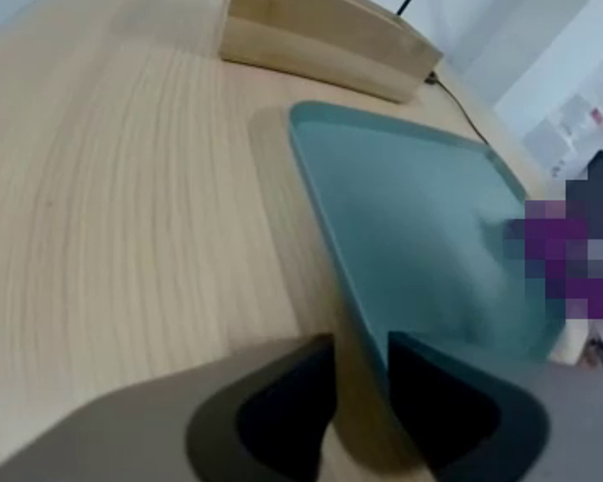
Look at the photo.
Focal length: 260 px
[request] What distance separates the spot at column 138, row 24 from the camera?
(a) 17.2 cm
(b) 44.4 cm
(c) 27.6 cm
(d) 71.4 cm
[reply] (a)
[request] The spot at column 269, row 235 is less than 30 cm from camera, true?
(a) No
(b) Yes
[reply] (b)
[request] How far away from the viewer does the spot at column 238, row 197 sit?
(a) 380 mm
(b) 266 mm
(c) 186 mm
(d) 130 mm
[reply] (d)
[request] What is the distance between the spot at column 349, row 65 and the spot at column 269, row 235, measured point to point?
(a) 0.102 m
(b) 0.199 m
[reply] (b)
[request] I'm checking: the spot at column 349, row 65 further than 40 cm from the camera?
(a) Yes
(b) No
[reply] (b)
